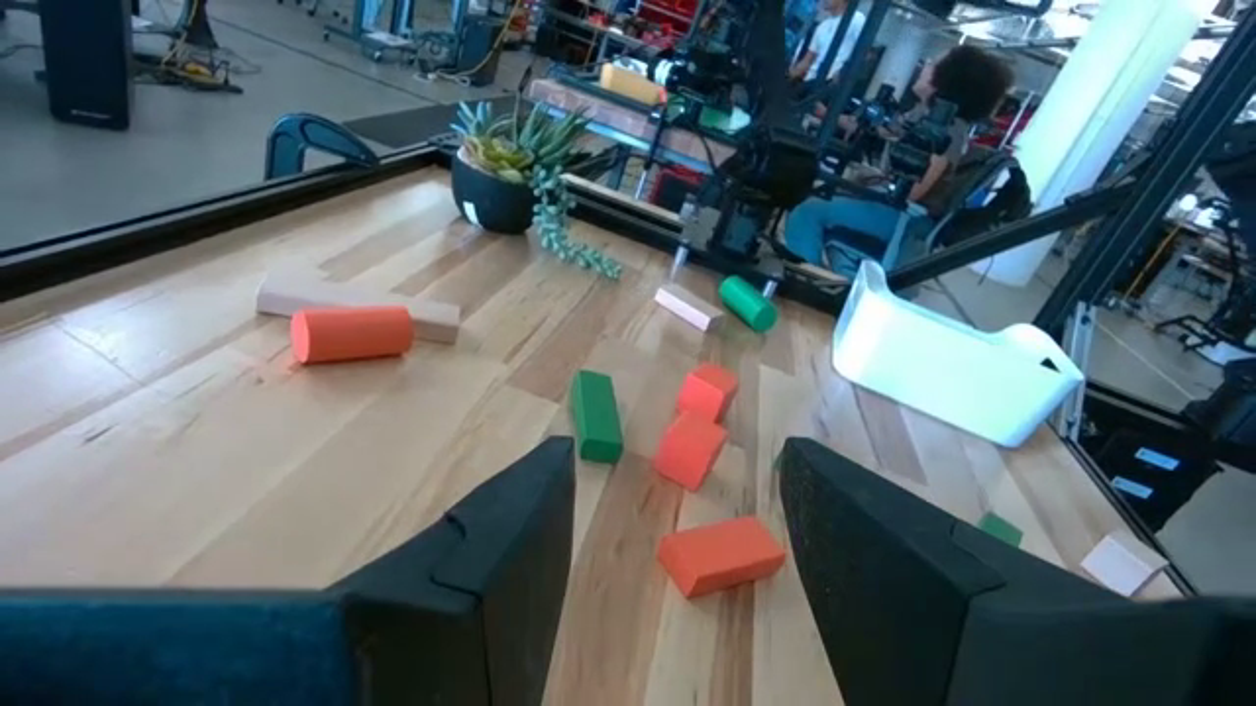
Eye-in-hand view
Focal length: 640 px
Q1. For a 4.9 cm opening, is the red block at pixel (721, 555) narrow enough? Return a boolean.
A1. true

Q2. Which of these is closer to the viewer: the white tray or the red block at pixel (721, 555)?
A2. red block

Q3. Could you estimate how far the green bar at pixel (599, 438) is from the camera? Measure in cm. Just the number.
A3. 36.4

